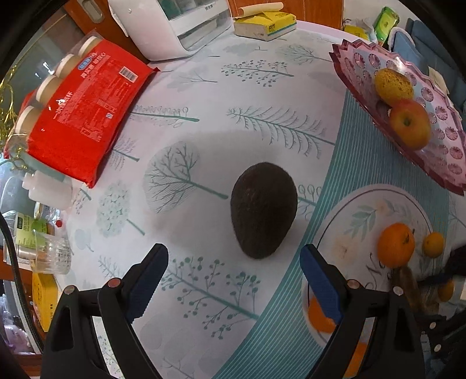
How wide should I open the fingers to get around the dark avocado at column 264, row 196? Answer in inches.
2.1 inches
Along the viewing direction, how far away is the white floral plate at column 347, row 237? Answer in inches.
5.9 inches
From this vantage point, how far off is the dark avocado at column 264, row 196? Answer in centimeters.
13.2 centimeters
